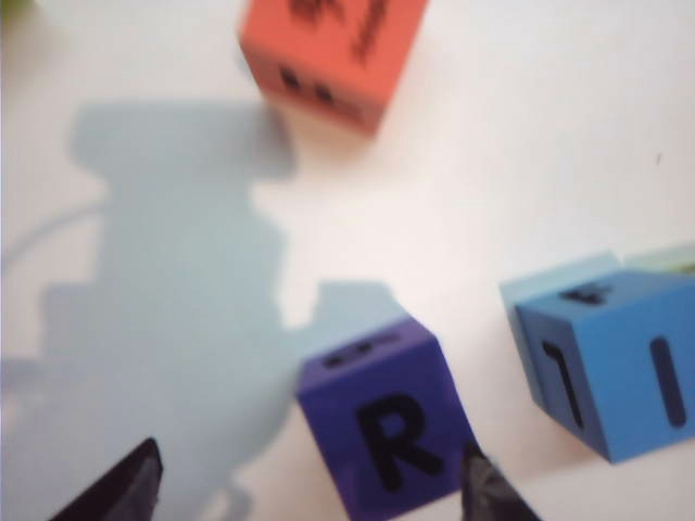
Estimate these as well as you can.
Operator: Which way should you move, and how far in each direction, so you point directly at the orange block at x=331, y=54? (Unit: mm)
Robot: Right: 1 mm, up: 61 mm
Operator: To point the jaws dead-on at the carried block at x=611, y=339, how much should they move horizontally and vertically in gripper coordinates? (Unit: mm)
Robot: Right: 94 mm, down: 23 mm
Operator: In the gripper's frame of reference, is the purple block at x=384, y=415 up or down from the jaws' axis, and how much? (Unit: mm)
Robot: Down: 44 mm
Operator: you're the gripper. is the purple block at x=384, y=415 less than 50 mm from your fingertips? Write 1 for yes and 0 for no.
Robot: 0
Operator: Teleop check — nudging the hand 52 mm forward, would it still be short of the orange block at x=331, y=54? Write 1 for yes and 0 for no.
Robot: 1
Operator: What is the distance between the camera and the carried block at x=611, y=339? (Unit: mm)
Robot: About 165 mm
